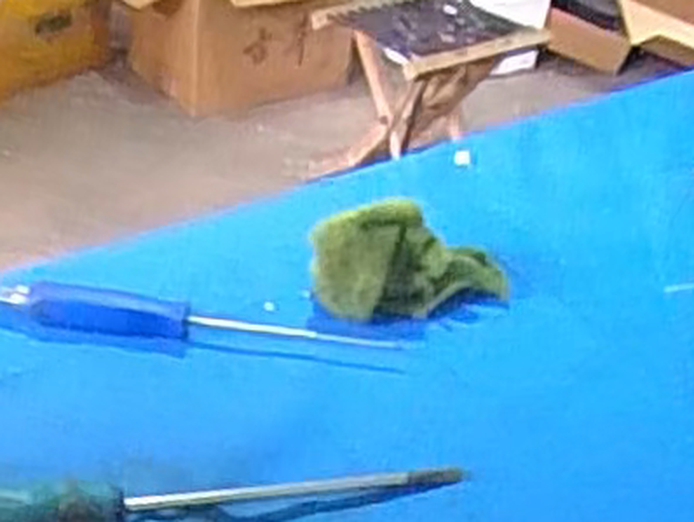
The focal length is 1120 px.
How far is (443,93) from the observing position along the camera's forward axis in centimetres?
193.9

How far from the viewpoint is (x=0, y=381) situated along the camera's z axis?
507 mm

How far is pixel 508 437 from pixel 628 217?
0.25 m

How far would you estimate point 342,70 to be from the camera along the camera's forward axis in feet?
7.15

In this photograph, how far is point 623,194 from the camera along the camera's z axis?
0.73m

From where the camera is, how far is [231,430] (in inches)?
19.31

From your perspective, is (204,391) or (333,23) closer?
(204,391)

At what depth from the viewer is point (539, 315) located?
0.61 meters

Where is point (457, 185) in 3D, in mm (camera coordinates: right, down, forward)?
(70, -46, 721)

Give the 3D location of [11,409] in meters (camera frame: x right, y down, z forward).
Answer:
(-0.148, 0.065, 0.492)

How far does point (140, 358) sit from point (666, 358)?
10.49 inches

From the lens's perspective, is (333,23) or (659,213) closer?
(659,213)

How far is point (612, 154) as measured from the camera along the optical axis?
77.5 centimetres

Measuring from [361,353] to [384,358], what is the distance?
0.01 m

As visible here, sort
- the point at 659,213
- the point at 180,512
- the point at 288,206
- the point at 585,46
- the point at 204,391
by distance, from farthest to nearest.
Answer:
the point at 585,46, the point at 659,213, the point at 288,206, the point at 204,391, the point at 180,512

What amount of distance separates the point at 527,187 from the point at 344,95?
1520 mm

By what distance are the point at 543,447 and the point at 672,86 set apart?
46.9 centimetres

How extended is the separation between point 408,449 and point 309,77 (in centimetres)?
176.9

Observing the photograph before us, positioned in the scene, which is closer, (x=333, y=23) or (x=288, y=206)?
(x=288, y=206)

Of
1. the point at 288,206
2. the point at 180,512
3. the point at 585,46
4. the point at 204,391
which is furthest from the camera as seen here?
the point at 585,46

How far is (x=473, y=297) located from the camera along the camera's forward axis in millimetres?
596

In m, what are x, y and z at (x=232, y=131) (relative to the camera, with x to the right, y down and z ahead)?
(-0.218, -0.243, 2.203)

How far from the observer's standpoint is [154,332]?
543 mm
